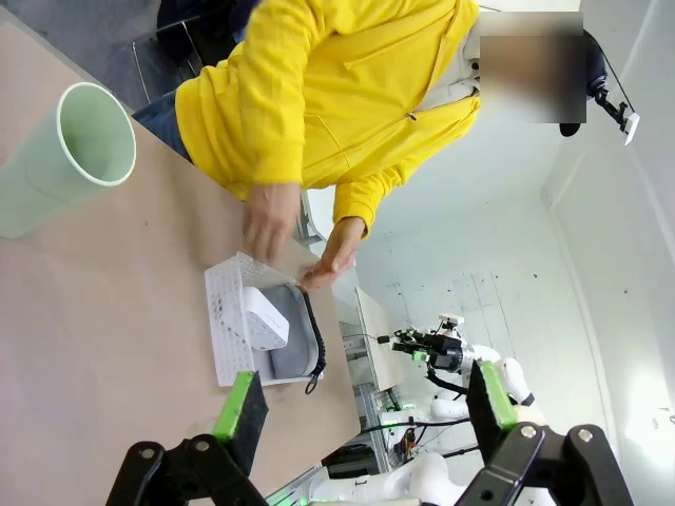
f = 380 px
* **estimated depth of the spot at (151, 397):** 0.41m
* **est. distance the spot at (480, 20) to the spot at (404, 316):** 3.31m
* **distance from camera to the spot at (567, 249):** 3.38m
